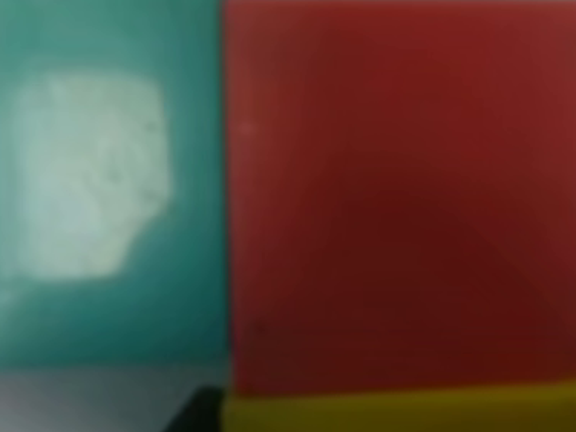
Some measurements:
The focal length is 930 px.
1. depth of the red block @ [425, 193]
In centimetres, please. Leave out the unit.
9.9
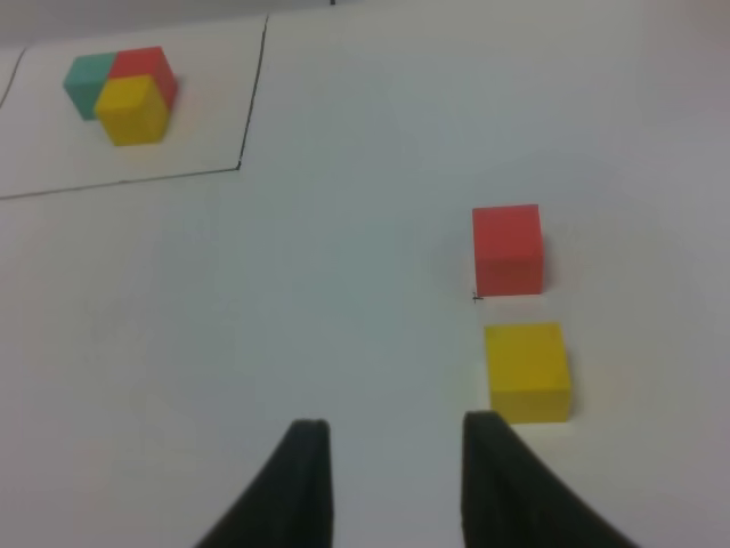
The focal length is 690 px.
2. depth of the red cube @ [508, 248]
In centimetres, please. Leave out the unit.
40.8
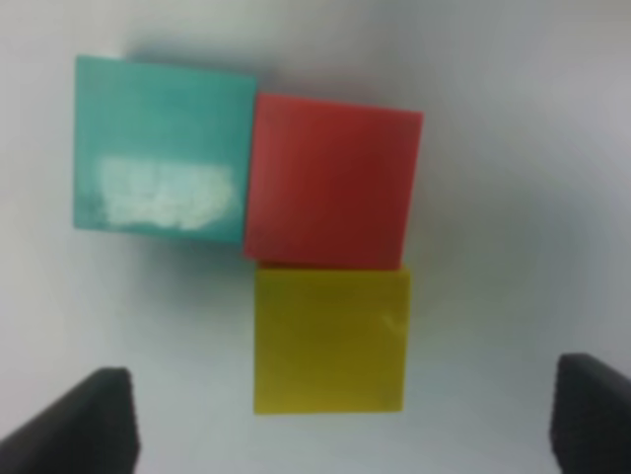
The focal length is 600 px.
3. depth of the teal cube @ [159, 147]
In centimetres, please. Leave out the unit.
14.3
